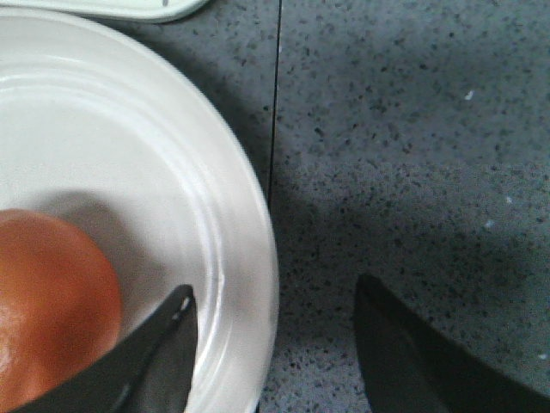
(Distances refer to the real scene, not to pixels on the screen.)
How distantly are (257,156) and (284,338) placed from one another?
0.08 metres

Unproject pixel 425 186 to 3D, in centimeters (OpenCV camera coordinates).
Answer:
(6.3, -0.4, 17.3)

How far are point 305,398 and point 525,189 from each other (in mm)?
122

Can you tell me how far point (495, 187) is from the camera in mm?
172

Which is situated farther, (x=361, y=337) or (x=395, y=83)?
(x=395, y=83)

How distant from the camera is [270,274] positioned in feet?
0.49

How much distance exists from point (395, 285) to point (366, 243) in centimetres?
2.0

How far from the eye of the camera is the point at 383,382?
0.301 feet

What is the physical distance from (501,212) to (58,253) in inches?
6.45

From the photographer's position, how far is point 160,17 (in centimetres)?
17.1

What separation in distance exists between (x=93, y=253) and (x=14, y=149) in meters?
0.07

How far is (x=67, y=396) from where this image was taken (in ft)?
0.22

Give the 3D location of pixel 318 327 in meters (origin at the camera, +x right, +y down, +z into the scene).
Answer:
(0.019, 0.053, 0.173)

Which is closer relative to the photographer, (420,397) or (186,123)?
(420,397)

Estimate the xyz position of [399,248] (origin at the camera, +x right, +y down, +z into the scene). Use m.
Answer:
(0.052, 0.021, 0.173)

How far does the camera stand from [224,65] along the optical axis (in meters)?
0.18

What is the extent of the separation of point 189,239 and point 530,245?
0.14 metres

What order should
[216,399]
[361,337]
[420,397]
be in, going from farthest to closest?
[216,399] > [361,337] > [420,397]

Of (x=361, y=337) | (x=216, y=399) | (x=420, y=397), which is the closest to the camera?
(x=420, y=397)

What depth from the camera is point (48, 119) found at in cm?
17.8

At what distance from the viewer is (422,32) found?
0.578ft

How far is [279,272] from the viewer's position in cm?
17.5
